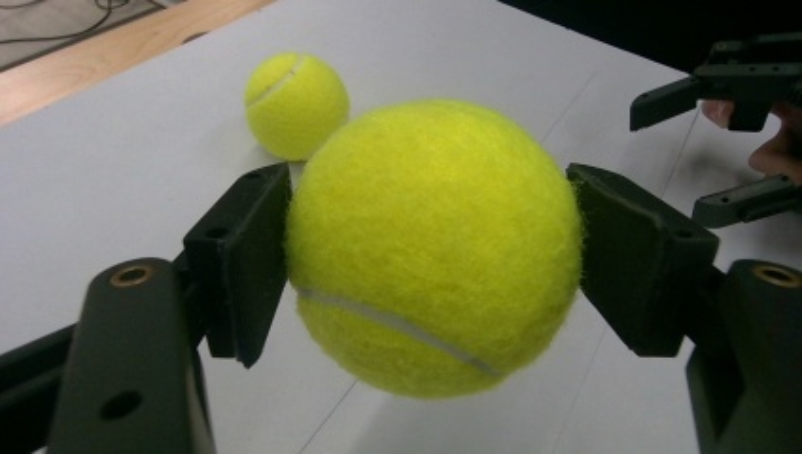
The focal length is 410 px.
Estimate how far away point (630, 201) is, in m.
0.086
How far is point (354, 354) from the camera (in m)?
0.089
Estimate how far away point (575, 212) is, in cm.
9.4
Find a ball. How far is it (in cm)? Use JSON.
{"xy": [432, 248], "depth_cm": 8.0}
